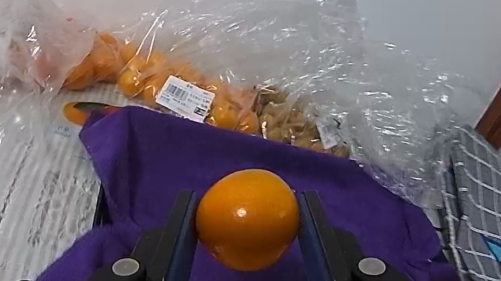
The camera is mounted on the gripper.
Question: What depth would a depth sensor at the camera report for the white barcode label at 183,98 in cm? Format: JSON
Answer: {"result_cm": 38.3}

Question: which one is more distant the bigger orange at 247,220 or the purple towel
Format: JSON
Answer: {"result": "purple towel"}

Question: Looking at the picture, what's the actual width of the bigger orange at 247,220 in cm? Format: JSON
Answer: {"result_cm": 3.1}

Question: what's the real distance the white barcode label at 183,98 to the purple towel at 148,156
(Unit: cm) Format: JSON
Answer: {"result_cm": 9.6}

